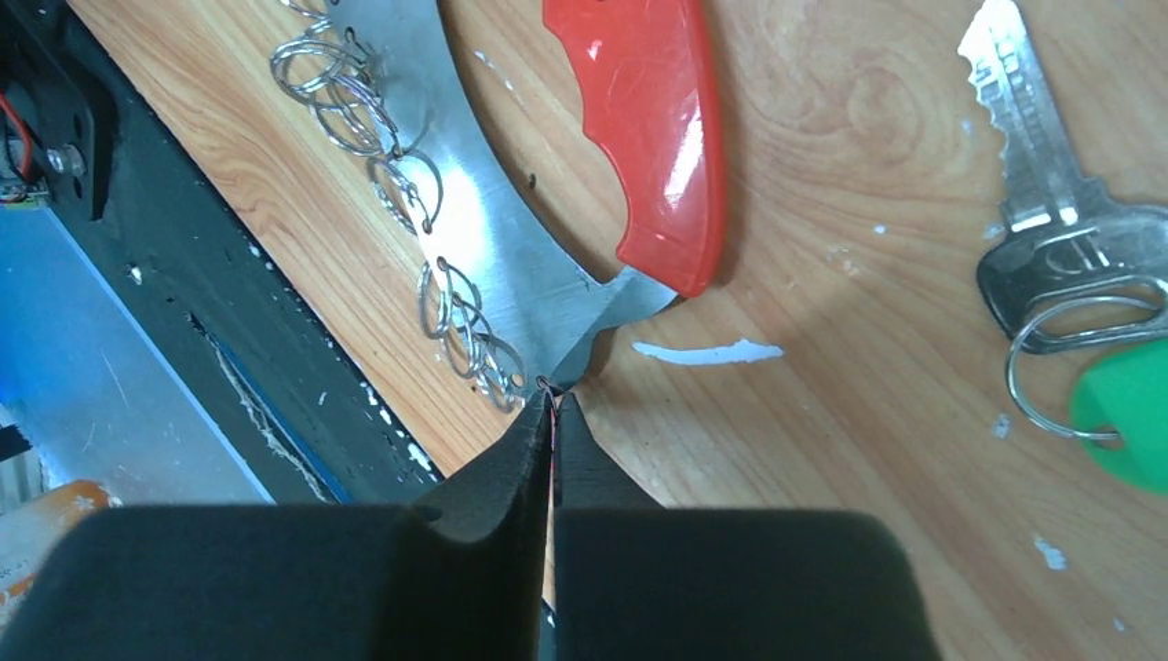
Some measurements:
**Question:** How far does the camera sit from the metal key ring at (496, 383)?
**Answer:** 16.8 cm

